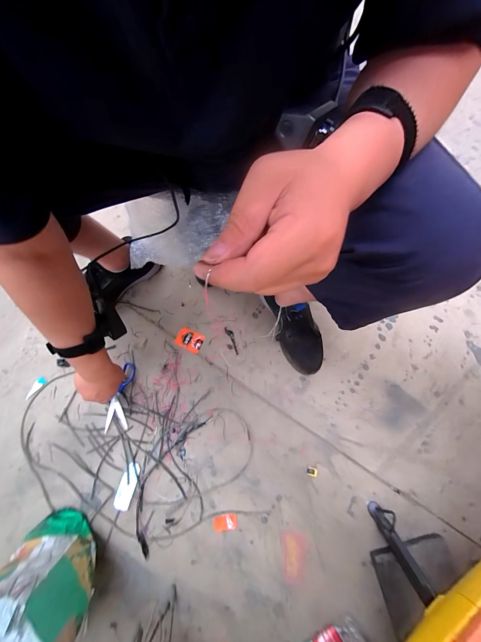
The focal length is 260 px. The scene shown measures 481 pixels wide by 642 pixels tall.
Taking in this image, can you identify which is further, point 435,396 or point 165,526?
point 435,396

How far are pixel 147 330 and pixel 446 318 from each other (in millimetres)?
816

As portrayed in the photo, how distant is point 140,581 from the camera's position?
21.28 inches

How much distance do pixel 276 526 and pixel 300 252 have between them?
2.139 feet

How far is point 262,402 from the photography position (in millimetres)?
637

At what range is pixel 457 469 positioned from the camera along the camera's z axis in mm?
597

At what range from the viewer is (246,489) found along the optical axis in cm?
58.5

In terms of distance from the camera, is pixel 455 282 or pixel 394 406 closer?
pixel 455 282

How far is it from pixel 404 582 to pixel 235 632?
1.140 feet

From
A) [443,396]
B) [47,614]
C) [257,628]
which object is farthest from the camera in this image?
[443,396]

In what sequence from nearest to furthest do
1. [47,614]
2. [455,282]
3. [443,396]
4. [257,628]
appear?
[455,282] < [47,614] < [257,628] < [443,396]

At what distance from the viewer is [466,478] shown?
58.9 centimetres

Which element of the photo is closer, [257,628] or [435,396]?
[257,628]

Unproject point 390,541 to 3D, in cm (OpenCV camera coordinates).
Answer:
(30.6, 44.9, 52.5)

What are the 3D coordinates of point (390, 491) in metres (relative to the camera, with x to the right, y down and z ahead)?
(0.341, 0.387, 0.585)

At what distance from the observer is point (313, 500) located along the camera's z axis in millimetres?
580

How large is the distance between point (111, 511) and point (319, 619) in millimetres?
479

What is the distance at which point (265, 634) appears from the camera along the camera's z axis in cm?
50.8

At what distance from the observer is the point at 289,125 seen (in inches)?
8.38

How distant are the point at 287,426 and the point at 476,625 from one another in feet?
1.226

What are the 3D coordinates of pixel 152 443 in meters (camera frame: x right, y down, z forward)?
(-0.210, 0.290, 0.613)

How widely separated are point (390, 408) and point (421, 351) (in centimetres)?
17.7

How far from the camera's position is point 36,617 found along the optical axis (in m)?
0.333
